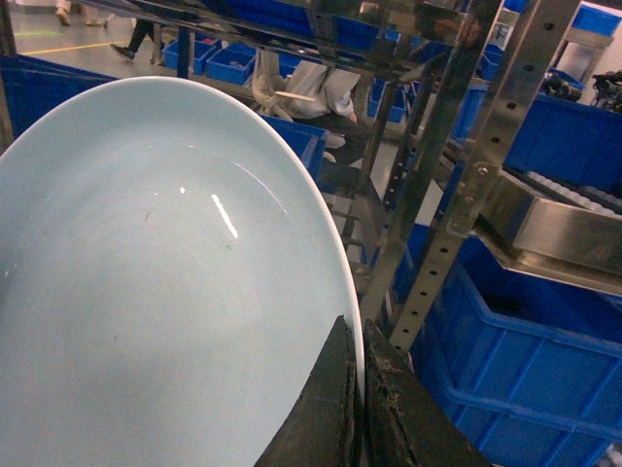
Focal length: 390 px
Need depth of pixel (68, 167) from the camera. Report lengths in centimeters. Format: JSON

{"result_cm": 14.5}

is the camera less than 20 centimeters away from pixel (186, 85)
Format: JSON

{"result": true}

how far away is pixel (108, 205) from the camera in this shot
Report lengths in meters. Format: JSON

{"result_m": 0.144}

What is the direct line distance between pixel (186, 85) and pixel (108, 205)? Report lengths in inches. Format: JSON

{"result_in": 2.3}

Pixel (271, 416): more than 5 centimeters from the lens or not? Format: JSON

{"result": true}

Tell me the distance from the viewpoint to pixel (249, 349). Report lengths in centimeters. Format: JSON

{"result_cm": 11.7}

